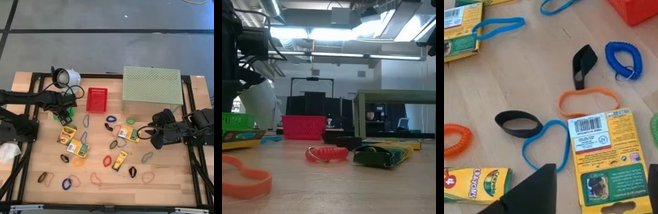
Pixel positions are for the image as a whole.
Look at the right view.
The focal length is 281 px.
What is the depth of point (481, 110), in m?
0.35
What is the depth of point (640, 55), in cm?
34.1
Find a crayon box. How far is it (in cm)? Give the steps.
Location: (612, 165)
Opposite edges: (575, 170), (644, 160)
Apparent size = √((644 - 575)² + (170 - 160)²) = 70 px
Physical size ≈ 7.0 cm
Distance from the camera = focal length × physical size / apparent size = 281 × 7.0 / 70 = 28.1 cm
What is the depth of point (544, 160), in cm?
30.7
